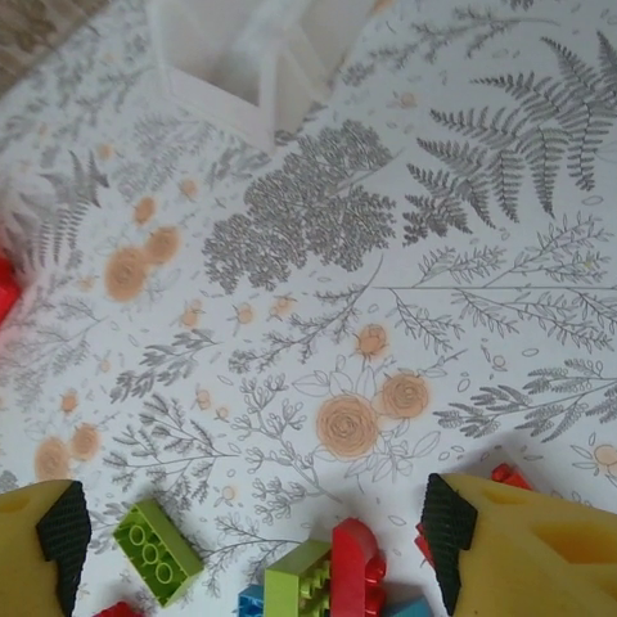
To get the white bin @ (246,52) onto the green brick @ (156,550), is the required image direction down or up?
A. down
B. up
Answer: A
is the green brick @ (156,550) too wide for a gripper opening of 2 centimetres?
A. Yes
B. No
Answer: A
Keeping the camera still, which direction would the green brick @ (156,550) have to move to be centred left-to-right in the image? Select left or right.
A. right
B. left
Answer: A
